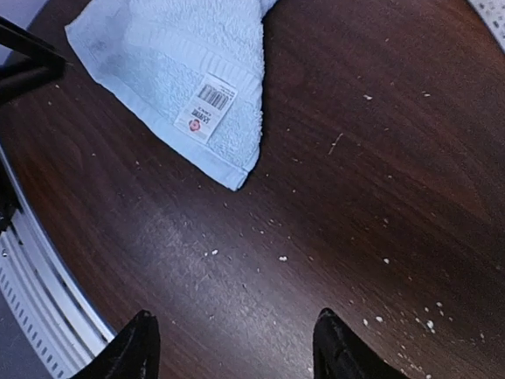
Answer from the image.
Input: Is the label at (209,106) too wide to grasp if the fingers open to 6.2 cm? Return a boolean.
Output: false
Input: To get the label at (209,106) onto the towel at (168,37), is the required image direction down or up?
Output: up
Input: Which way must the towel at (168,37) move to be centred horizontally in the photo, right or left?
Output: right
